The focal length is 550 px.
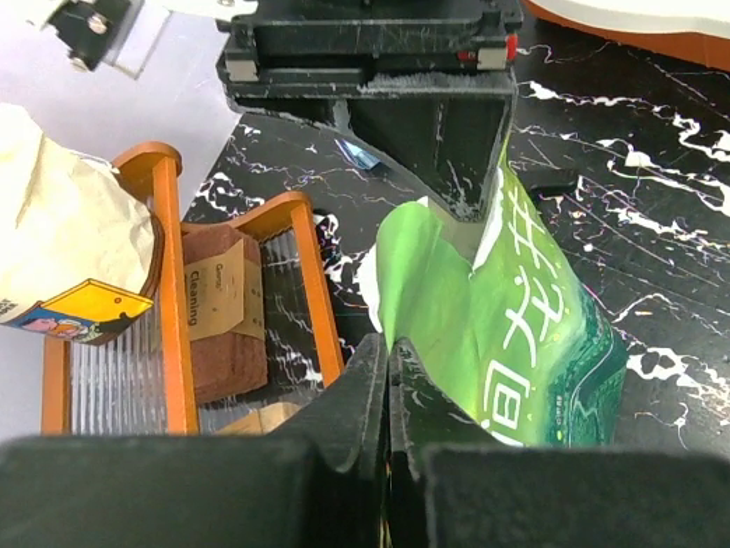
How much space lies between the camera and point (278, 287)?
0.56 meters

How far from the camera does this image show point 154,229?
1.338ft

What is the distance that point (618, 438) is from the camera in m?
0.36

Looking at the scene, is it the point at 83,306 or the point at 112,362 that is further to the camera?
the point at 112,362

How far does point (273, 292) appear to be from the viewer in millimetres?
556

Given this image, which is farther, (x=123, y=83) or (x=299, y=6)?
(x=123, y=83)

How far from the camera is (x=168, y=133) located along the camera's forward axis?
60.7cm

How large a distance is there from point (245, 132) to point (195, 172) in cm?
7.6

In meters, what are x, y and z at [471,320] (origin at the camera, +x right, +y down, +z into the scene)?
(0.035, 0.015, 0.178)

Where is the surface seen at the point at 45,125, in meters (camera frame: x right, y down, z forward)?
(-0.292, -0.137, 0.512)

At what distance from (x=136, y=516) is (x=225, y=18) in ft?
0.58

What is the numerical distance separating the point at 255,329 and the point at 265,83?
1.128ft

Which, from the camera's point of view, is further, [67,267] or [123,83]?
[123,83]

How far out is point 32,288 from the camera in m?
0.34

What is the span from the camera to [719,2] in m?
0.31

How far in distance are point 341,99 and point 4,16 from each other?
1.365 ft

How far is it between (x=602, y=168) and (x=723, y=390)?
0.19 m

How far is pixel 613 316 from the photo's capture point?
39.0 cm

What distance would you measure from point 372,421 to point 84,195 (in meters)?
0.33

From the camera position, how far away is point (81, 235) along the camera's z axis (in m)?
0.35

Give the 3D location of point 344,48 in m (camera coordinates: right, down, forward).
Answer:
(-0.006, -0.071, 0.171)

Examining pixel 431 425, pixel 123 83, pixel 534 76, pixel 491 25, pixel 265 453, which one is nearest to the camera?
pixel 265 453

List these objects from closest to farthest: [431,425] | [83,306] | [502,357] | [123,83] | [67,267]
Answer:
[431,425]
[502,357]
[67,267]
[83,306]
[123,83]
